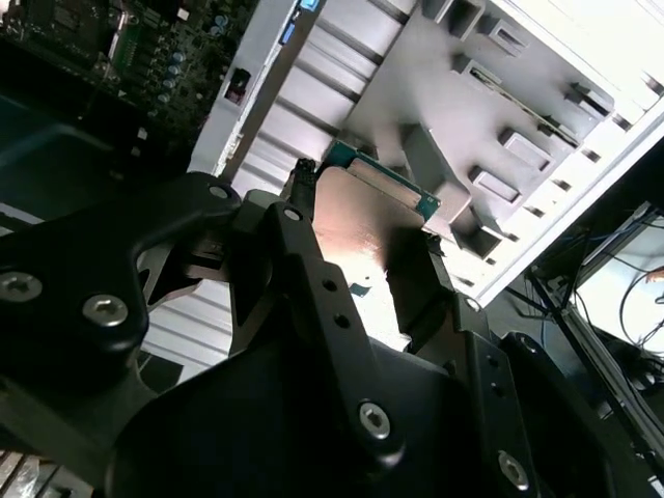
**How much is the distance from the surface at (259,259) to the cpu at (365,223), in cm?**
5.3 cm

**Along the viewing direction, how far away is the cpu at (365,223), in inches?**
5.8 in

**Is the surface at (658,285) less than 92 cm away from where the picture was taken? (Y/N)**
N

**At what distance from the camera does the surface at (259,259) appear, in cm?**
10.5 cm

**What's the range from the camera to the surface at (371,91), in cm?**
39.0 cm

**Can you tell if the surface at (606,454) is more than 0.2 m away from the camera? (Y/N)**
N

